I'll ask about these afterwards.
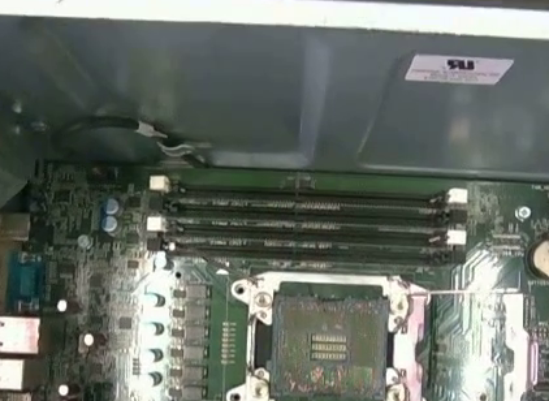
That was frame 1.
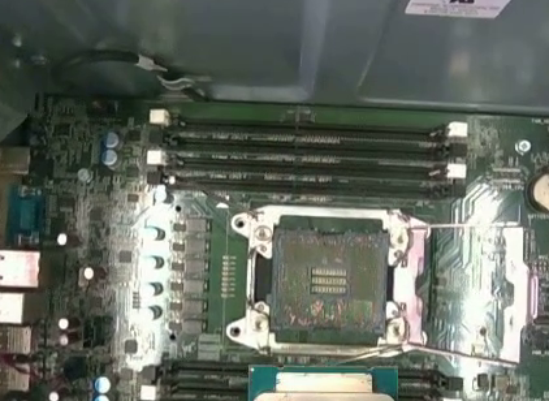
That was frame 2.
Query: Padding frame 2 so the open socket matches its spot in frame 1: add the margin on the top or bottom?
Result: top
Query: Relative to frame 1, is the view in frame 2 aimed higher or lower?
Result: lower
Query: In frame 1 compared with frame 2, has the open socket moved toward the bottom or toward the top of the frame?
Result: toward the bottom
